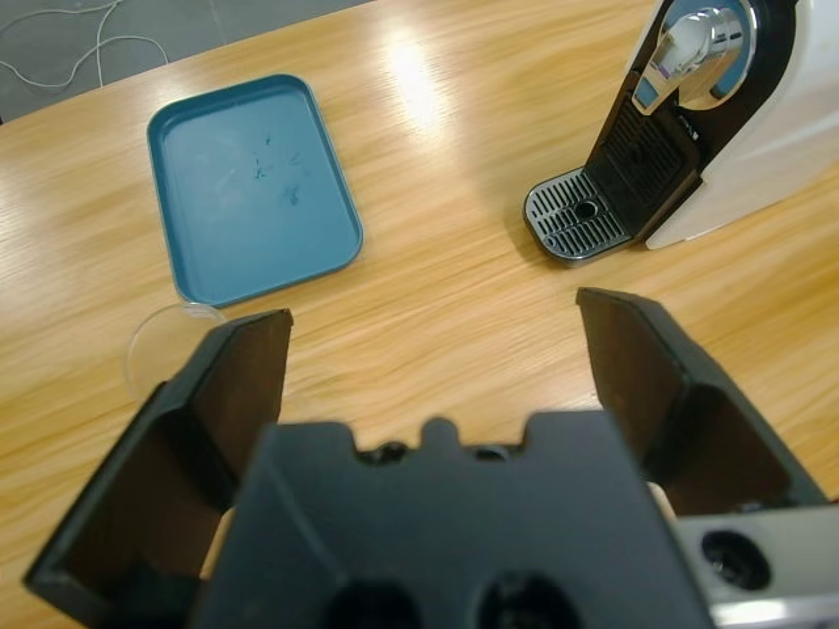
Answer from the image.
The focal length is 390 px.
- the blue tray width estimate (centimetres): 17.0
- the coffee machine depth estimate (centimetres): 22.6
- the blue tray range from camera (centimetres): 37.0
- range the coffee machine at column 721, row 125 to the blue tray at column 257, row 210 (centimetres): 36.5
